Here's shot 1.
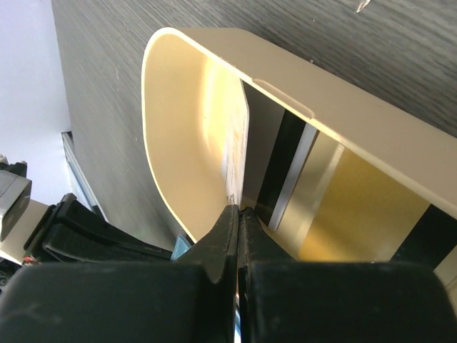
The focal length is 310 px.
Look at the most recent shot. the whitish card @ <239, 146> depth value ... 146 mm
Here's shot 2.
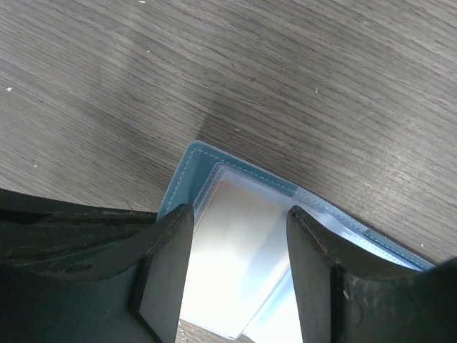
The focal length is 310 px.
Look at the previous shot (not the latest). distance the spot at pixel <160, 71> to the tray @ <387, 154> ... 120 mm
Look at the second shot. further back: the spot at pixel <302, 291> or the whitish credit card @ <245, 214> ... the whitish credit card @ <245, 214>
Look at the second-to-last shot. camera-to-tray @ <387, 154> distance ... 76 mm
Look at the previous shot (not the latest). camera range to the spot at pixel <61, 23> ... 445 mm
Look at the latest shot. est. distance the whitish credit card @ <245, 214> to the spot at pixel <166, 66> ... 84 mm
